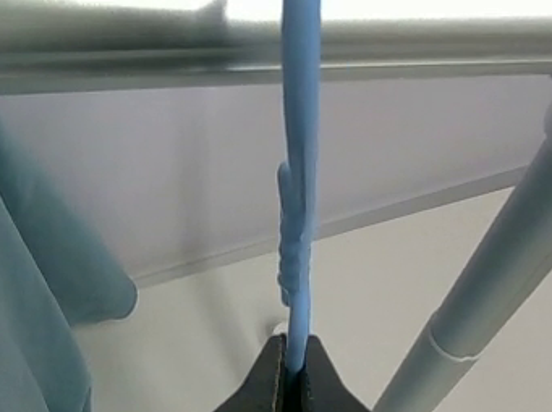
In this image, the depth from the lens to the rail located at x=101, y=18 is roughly 8.1 centimetres.
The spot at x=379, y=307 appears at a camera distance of 66.0 centimetres.
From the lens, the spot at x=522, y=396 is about 61.3 centimetres away.
